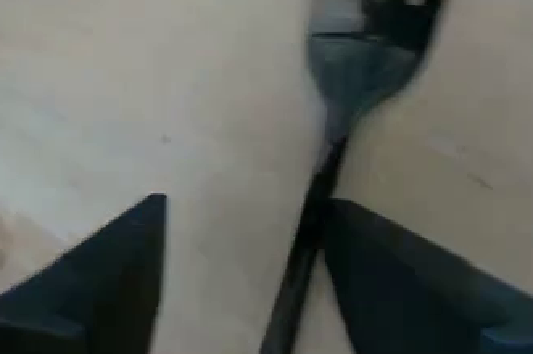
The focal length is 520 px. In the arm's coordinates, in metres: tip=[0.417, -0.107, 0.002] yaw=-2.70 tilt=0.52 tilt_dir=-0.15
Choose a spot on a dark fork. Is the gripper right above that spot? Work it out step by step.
Dark fork: at (366, 49)
Spot straight below the gripper: (249, 222)
Gap right in the picture ≈ 0.024 m
Gap up in the picture ≈ 0.035 m
Picture right, in the arm's axes = (cos(yaw), sin(yaw)) = (cos(-2.70), sin(-2.70)) = (-0.904, -0.427)
Picture up, in the arm's axes = (-sin(yaw), cos(yaw)) = (0.427, -0.904)
Move = gap right × picture right + gap up × picture up = 0.024 × (-0.904, -0.427) + 0.035 × (0.427, -0.904) = (-0.007, -0.042) m
Goal = tip + move = (0.417, -0.107) + (-0.007, -0.042) = (0.410, -0.149) m
Distance to move = √((-0.007)² + (-0.042)²) = 0.043 m
Lined up (within 0.02 m)? 0.043 ≥ 0.02, so no
